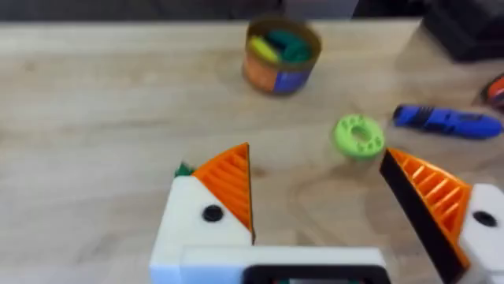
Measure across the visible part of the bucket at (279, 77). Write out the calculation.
Actual size ≈ 14.5 cm
Edge pixels: (278, 93), (286, 19)
Size in pixels = √((286 - 278)² + (93 - 19)²) = 74 px
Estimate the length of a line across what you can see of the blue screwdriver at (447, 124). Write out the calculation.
Actual size ≈ 4.9 cm
Edge pixels: (446, 134), (450, 108)
Size in pixels = √((450 - 446)² + (134 - 108)²) = 26 px
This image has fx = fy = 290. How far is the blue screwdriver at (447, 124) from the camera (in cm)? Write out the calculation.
Distance from the camera = focal length · actual size / size in pixels = 290 · 4.9 / 26 = 54.7 cm
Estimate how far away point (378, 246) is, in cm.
42.9
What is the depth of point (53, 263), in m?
0.361
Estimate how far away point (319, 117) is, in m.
0.546
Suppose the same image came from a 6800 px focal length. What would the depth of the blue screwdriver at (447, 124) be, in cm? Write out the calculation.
Distance from the camera = focal length · actual size / size in pixels = 6800 · 4.9 / 26 = 1281.5 cm
